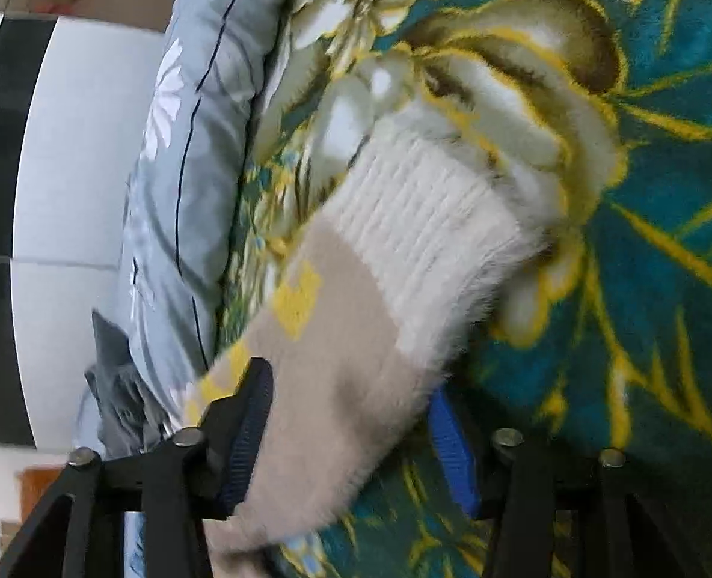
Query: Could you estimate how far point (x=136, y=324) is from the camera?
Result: 33.4 centimeters.
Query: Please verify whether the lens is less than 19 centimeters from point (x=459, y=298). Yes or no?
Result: Yes.
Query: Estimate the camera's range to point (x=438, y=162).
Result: 10.8 centimeters.
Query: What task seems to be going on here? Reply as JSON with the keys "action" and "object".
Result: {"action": "pick up", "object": "sock"}
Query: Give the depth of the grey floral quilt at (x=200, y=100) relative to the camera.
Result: 22.4 centimeters.
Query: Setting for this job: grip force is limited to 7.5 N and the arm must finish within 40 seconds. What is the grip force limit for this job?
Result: The grip force limit is 7.5 N.
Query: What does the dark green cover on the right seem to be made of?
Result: It seems to be made of soft, plush fabric.
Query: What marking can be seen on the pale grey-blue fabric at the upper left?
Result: It has a white flower with long petals.
